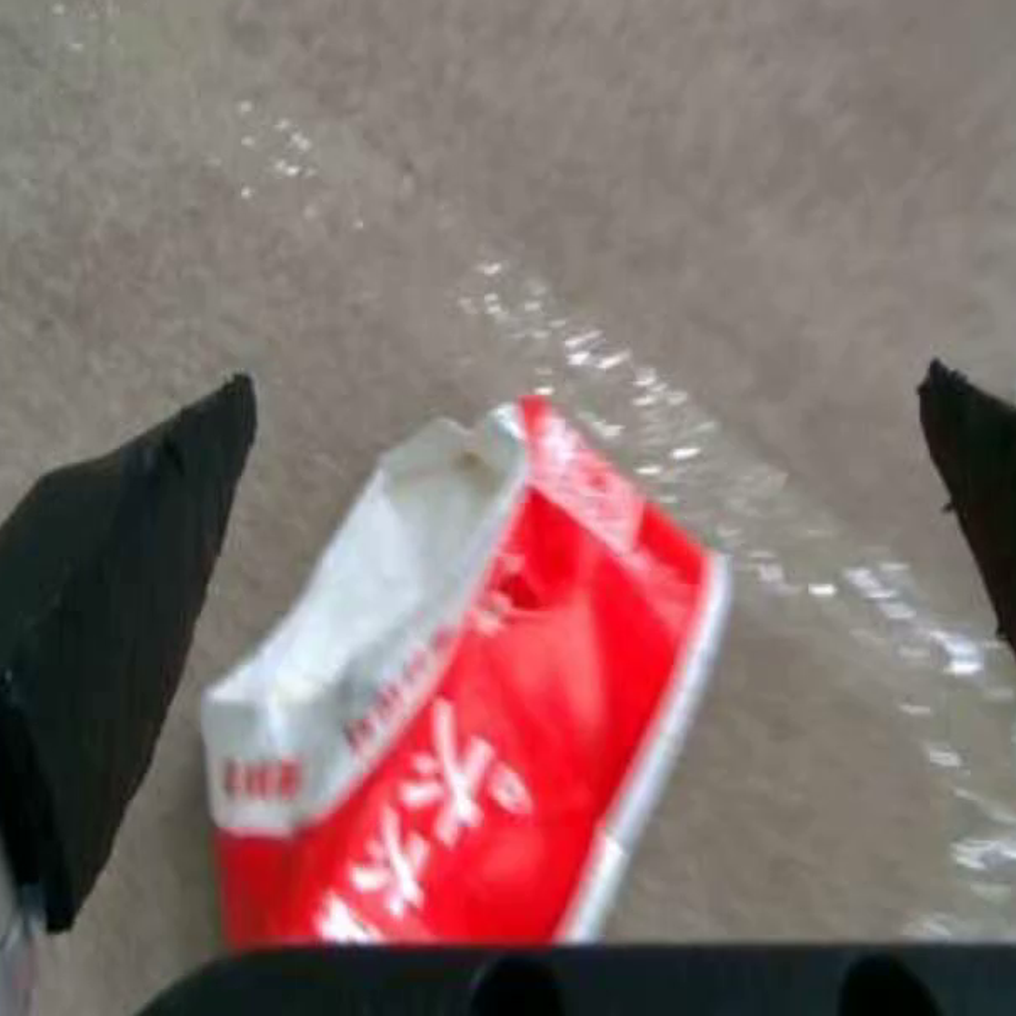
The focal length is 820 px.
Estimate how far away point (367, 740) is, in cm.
18.3
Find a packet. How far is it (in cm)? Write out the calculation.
Location: (475, 714)
Opposite edges: (278, 624), (660, 791)
Size in pixels = sqrt((660 - 278)^2 + (791 - 624)^2) = 417 px
Physical size ≈ 10.6 cm
Distance = focal length * physical size / size in pixels = 820 * 10.6 / 417 = 20.8 cm
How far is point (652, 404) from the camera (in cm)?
27.0
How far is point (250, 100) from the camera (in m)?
0.28
